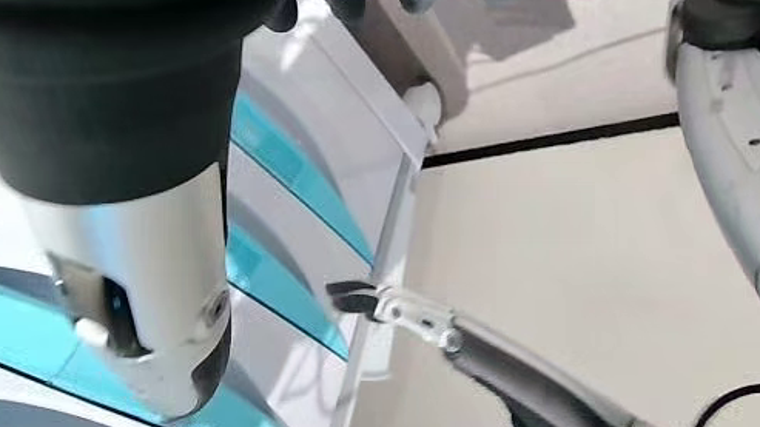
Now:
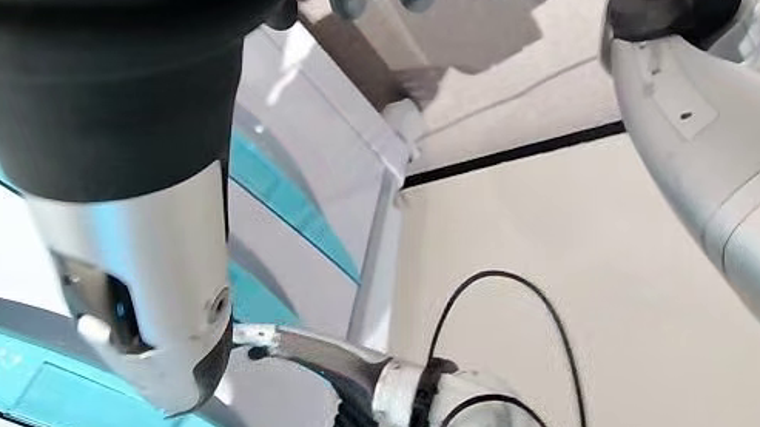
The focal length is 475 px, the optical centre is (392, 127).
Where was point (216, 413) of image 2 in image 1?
[238, 386]
